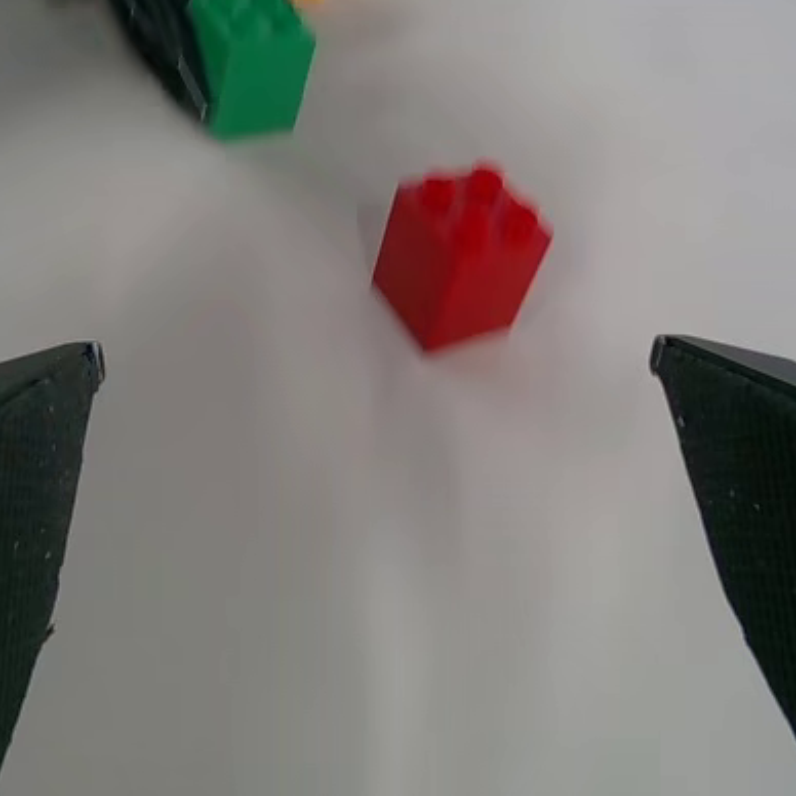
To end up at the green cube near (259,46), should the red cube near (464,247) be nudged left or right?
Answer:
left
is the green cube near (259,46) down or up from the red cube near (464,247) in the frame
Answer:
up
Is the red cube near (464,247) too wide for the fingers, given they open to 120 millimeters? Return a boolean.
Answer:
false
